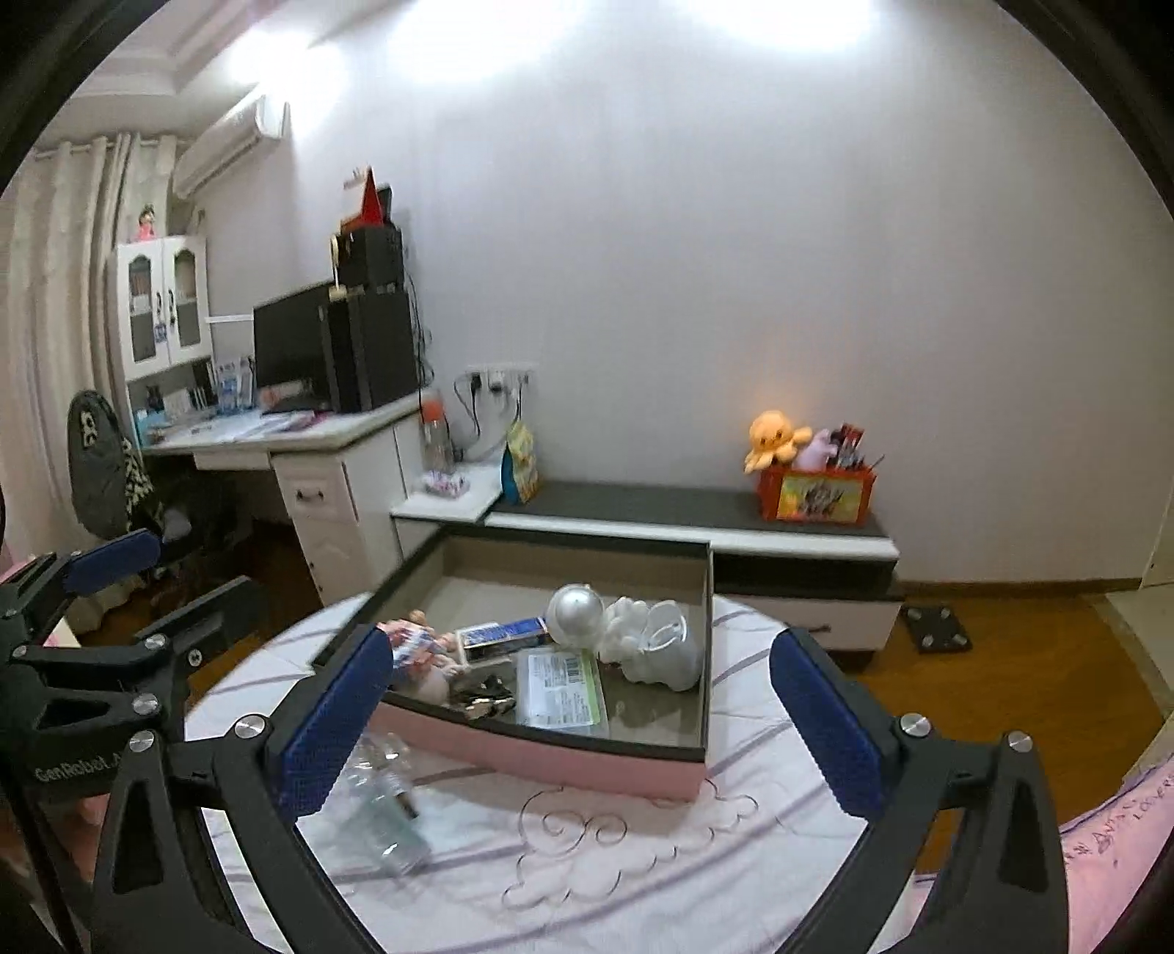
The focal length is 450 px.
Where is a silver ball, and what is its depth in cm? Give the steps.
Position in the image: (577, 607)
Endpoints: (566, 646), (582, 584)
Size in pixels = √((582 − 566)² + (646 − 584)²) = 64 px
Physical size ≈ 4.5 cm
Depth = focal length × physical size / size in pixels = 450 × 4.5 / 64 = 31.6 cm
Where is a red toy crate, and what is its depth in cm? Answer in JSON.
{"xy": [789, 494], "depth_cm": 111.8}
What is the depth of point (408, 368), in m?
1.333
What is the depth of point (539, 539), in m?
0.437
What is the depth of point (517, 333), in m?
1.323
